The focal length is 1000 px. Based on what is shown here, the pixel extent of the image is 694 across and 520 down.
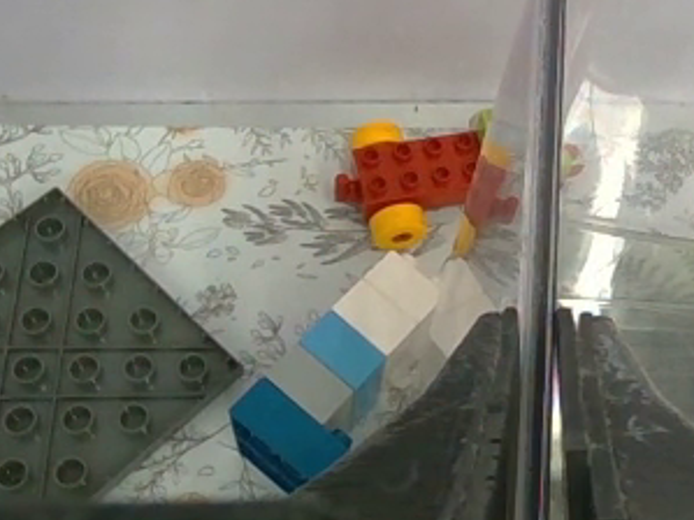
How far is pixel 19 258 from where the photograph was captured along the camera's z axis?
49.7 cm

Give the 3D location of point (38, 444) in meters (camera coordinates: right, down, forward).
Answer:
(-0.126, 0.077, 0.464)

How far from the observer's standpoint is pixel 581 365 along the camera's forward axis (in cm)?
11.3

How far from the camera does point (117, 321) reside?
1.597 ft

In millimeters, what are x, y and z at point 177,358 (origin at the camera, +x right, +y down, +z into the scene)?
(-73, 44, 481)

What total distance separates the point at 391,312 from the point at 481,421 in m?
0.335

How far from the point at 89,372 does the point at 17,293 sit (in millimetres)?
50

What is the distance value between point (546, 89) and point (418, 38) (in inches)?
13.76

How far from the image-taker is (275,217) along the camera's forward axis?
0.518 metres

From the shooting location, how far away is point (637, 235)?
0.213 metres

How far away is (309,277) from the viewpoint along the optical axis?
50.6 cm

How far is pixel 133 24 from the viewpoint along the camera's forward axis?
49.0 cm

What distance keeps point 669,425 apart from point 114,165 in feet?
1.517

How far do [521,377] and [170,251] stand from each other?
1.310 ft

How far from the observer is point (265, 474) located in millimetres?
457

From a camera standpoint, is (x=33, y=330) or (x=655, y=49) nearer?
(x=655, y=49)

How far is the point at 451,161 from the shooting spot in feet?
1.659

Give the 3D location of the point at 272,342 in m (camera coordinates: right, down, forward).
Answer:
(-0.032, 0.038, 0.491)

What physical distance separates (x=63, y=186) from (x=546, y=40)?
393 mm
